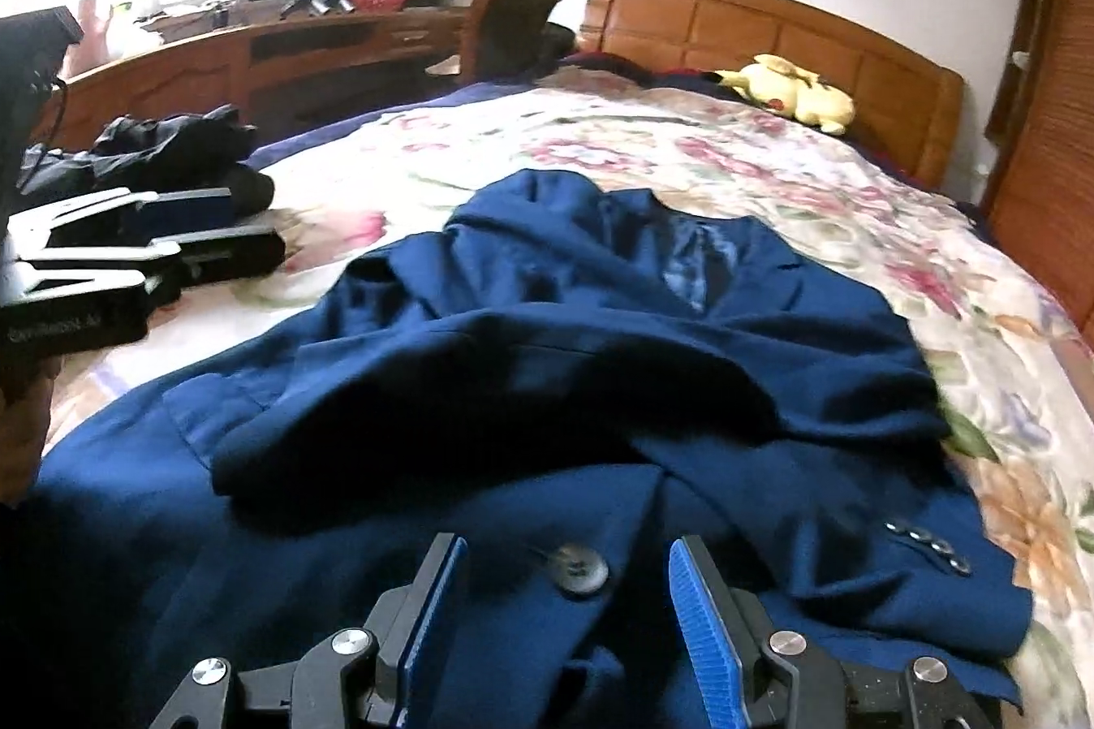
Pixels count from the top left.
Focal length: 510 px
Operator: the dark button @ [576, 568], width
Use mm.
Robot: About 19 mm
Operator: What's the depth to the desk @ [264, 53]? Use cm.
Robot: About 88.7 cm
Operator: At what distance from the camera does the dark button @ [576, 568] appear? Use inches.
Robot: About 6.3 in
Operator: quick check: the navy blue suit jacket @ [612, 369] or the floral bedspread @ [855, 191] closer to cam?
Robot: The navy blue suit jacket
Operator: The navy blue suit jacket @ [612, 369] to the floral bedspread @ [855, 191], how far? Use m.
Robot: About 1.077 m
